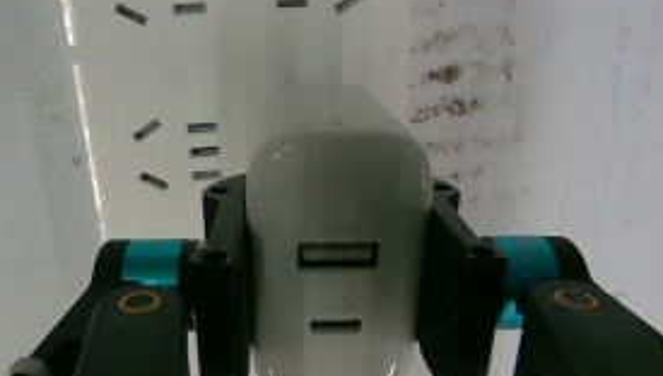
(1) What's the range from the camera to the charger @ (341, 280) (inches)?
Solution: 3.7 inches
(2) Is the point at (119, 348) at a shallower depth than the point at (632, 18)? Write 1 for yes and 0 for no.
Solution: 1
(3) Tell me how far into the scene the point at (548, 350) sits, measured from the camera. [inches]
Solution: 2.7 inches
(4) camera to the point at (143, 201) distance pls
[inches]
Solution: 5.4 inches
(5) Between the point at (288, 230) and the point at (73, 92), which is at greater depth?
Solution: the point at (73, 92)
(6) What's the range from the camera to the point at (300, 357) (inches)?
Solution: 3.8 inches
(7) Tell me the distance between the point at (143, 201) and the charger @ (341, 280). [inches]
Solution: 2.8 inches
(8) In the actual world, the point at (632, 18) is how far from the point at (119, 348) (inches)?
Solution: 7.5 inches
